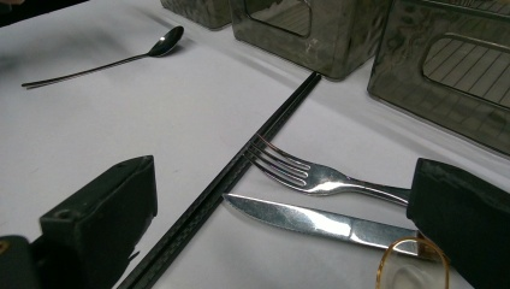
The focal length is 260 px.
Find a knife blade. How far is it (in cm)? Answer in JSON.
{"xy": [310, 220], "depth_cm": 14.6}
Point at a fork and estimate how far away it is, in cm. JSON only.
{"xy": [314, 178], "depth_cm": 16.5}
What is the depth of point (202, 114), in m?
0.221
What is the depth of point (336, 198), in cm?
15.6
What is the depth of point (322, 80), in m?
0.235
